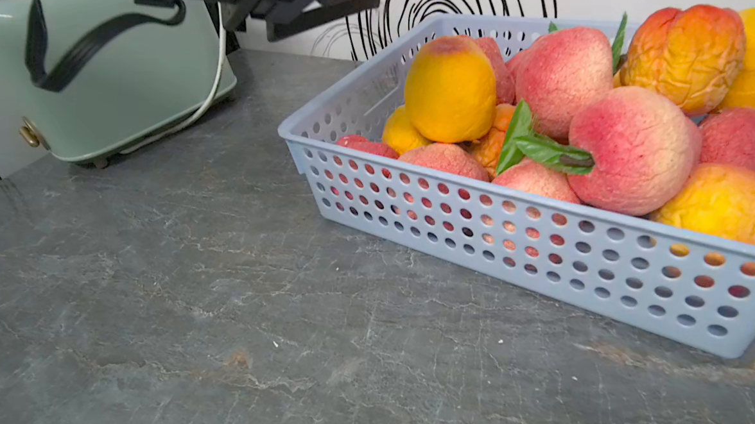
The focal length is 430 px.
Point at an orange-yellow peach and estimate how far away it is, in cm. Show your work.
Location: (685, 55)
Edge pixels: (638, 29), (736, 75)
Apparent span = √((736 - 638)² + (75 - 29)²) = 108 px
Real span ≈ 6.6 cm
Distance from the camera = focal length × real span / apparent span = 430 × 6.6 / 108 = 26.3 cm
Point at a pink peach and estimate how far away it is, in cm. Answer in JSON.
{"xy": [638, 135], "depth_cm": 22.5}
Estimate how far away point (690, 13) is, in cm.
26.8
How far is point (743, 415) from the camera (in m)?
0.221
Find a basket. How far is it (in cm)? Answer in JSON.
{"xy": [698, 288], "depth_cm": 22.0}
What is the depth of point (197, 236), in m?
0.393
